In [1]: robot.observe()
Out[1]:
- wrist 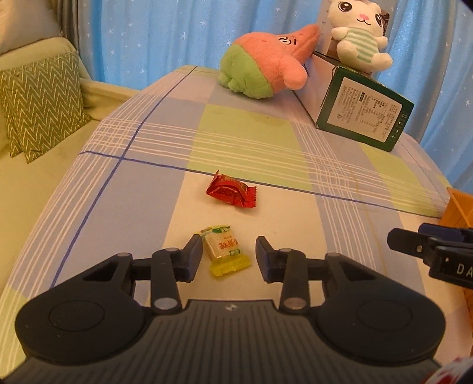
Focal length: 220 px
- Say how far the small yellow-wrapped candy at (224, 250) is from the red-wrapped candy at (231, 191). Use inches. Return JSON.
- {"result_in": 2.4}
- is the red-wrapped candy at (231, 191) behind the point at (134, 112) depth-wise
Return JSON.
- {"result": false}
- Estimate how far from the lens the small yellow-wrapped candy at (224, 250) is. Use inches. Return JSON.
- {"result_in": 6.4}
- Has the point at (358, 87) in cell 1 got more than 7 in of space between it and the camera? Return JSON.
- {"result": true}
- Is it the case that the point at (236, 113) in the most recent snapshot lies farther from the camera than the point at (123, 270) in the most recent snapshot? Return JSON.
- {"result": true}
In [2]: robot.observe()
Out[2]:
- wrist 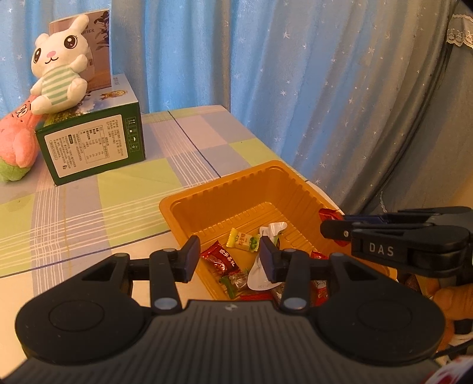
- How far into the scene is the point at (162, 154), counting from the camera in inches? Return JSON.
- {"result_in": 17.6}
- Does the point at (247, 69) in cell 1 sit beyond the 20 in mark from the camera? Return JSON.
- {"result": false}
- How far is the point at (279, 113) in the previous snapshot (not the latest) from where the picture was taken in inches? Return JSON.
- {"result_in": 15.0}
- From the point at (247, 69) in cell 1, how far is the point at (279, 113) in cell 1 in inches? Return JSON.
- {"result_in": 4.0}
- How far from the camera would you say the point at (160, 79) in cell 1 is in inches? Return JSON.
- {"result_in": 16.4}
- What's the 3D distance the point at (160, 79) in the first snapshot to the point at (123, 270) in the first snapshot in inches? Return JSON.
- {"result_in": 17.4}
